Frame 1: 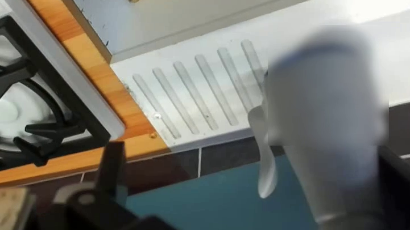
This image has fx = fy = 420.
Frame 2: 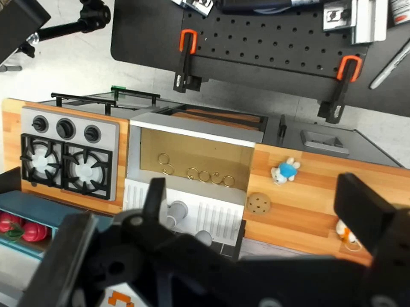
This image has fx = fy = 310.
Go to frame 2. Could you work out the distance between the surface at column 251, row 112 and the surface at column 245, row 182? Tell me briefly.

Best guess: 19.0 in.

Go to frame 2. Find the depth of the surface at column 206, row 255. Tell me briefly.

3.5 in, roughly.

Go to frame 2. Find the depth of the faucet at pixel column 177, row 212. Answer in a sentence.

I'd estimate 31.1 in.

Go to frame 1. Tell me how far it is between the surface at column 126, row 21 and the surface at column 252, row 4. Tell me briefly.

4.9 in or so.

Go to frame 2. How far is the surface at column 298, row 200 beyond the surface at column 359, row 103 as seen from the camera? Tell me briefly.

Just about 8.3 in.

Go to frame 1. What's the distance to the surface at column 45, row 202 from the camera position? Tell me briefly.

About 17.1 in.

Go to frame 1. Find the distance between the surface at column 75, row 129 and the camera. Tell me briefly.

Depth: 14.7 in.

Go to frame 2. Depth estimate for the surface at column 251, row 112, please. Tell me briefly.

Approximately 49.8 in.

